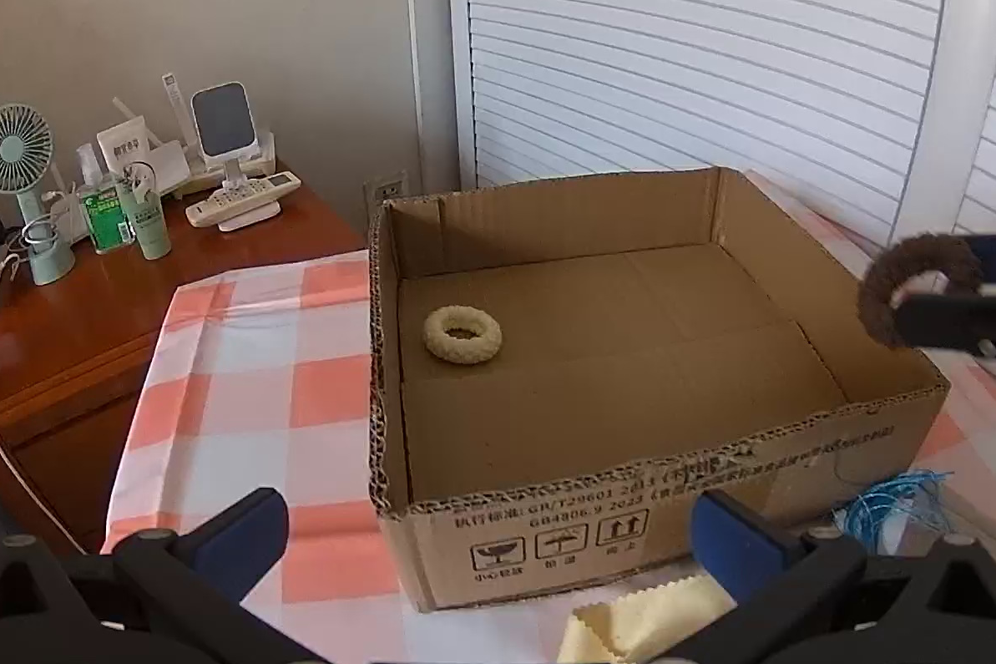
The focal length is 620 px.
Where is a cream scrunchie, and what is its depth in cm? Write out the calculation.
Location: (457, 349)
Endpoints: (423, 335), (501, 335)
Size in pixels = 501 - 423 = 78 px
Real size ≈ 4.4 cm
Depth = focal length × real size / size in pixels = 620 × 4.4 / 78 = 35.0 cm
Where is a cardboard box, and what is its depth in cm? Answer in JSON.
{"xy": [685, 342], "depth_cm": 35.3}
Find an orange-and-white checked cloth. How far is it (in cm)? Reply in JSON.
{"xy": [253, 394], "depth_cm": 36.0}
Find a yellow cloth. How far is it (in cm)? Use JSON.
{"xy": [633, 628], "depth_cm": 21.8}
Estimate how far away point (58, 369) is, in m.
0.47
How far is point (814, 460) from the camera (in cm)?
22.8
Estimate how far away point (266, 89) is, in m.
0.85
